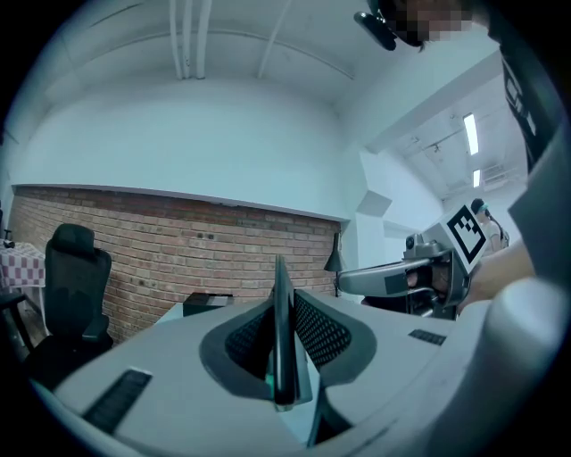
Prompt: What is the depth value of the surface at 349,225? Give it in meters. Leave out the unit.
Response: 1.061

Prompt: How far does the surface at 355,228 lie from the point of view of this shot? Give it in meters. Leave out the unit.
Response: 0.998

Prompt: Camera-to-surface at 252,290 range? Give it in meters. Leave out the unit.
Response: 0.800

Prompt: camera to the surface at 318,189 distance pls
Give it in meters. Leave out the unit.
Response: 0.988

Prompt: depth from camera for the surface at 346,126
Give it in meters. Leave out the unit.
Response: 1.234

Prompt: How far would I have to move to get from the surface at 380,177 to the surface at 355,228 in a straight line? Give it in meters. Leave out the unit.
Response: 0.552

